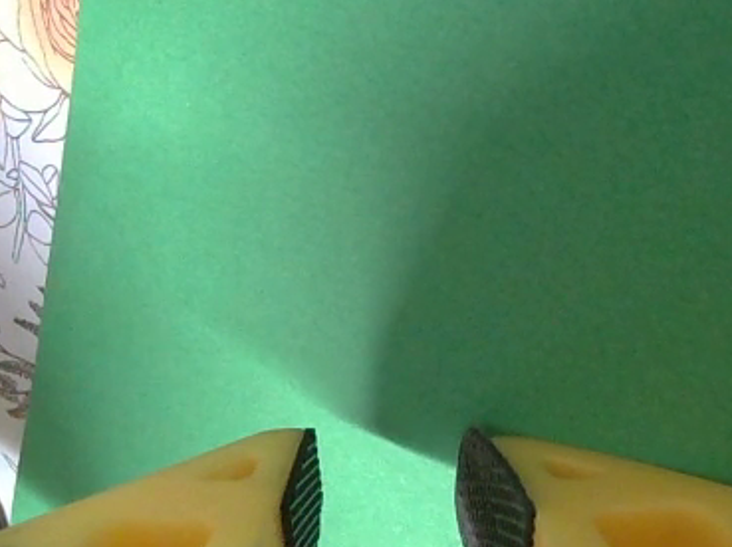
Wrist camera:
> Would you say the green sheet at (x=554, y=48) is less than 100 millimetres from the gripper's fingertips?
yes
